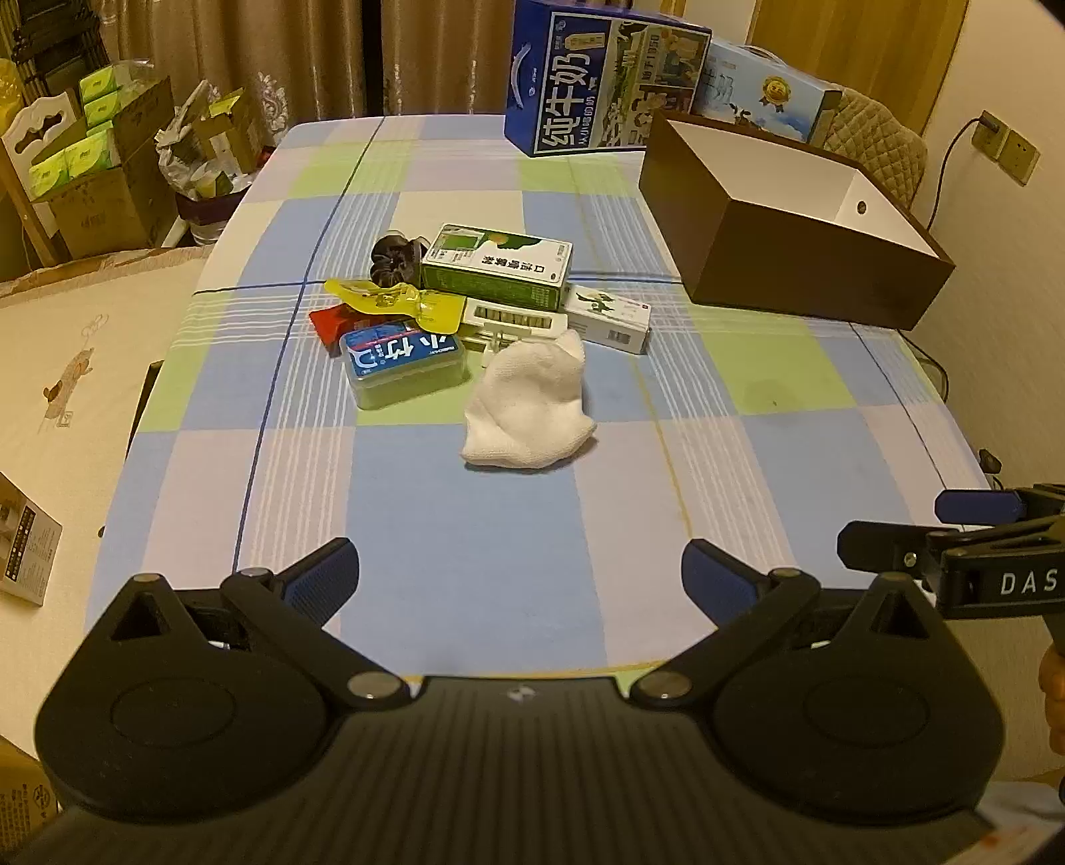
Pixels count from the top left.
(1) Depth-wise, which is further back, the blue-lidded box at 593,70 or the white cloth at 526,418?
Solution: blue-lidded box
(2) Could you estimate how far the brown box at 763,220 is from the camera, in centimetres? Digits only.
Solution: 37.6
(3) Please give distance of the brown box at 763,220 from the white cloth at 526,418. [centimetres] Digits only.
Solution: 28.0
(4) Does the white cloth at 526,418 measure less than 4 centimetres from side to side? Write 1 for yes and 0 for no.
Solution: 0
